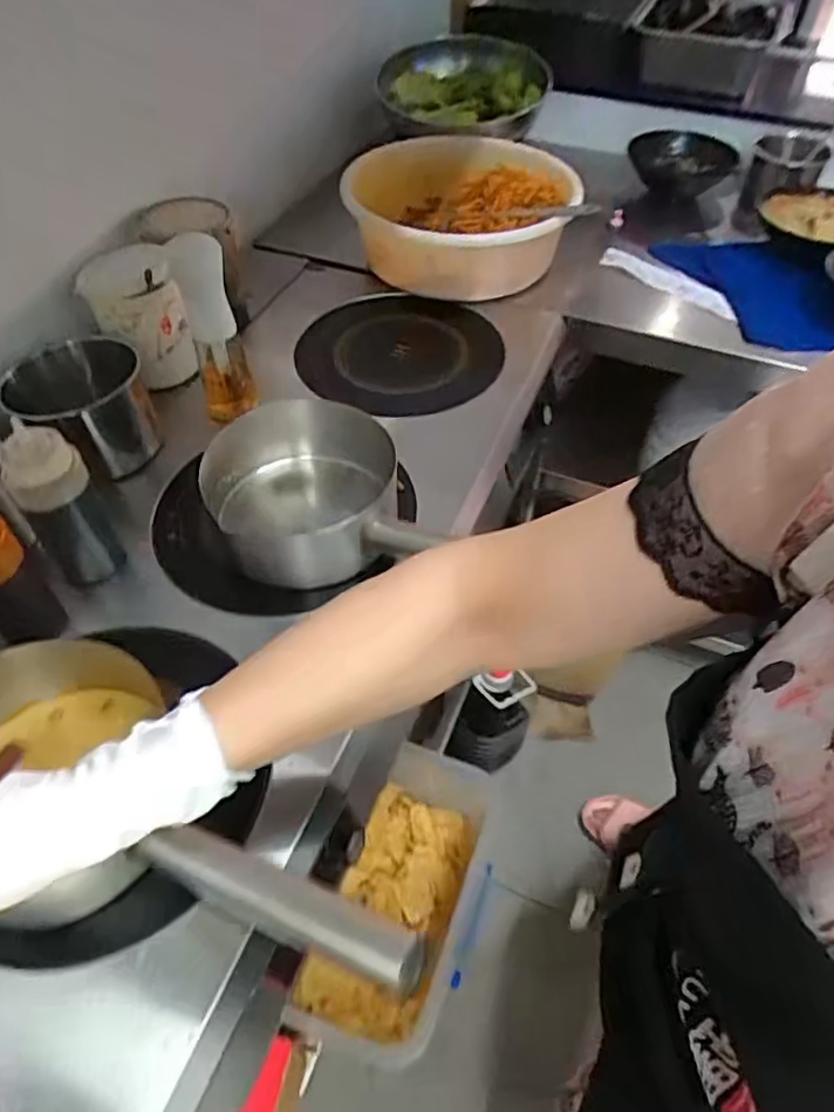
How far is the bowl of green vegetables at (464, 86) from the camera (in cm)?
117.2
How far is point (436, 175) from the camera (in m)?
0.972
